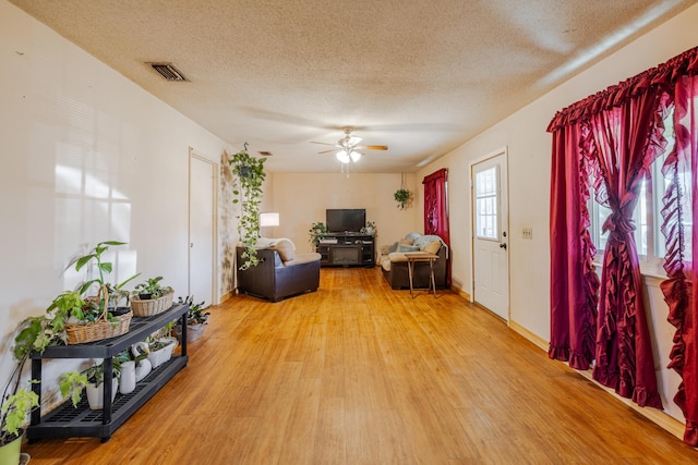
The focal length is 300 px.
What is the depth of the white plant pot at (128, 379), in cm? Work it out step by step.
Edges: (127, 361), (127, 394)
Physical span ≈ 21.4 cm
Span in the image = 394 - 361 = 33 px
Depth = focal length × physical span / span in the image = 300 × 21.4 / 33 = 194.5 cm
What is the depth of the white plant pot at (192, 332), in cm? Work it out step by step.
Edges: (174, 328), (207, 326)
Physical span ≈ 32.3 cm
Span in the image = √((207 - 174)² + (328 - 326)²) = 33 px
Depth = focal length × physical span / span in the image = 300 × 32.3 / 33 = 293.6 cm
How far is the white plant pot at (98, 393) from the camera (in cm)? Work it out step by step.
Edges: (117, 377), (90, 409)
Physical span ≈ 25.1 cm
Span in the image = √((117 - 90)² + (409 - 377)²) = 42 px
Depth = focal length × physical span / span in the image = 300 × 25.1 / 42 = 179.3 cm
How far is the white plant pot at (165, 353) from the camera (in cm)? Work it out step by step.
Edges: (148, 358), (177, 341)
Physical span ≈ 26.5 cm
Span in the image = √((177 - 148)² + (358 - 341)²) = 34 px
Depth = focal length × physical span / span in the image = 300 × 26.5 / 34 = 233.8 cm
